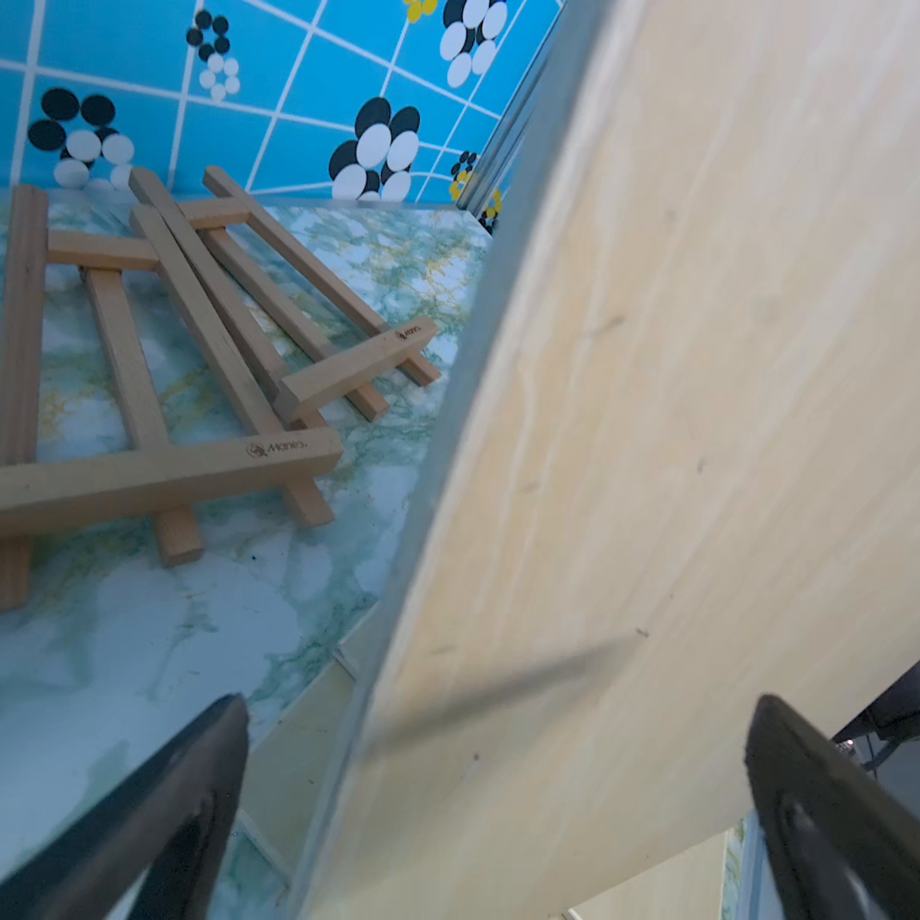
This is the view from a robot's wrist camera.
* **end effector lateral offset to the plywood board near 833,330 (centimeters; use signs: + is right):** 5
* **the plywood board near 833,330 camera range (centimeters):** 8
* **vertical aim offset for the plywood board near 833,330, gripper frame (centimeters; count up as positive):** 7
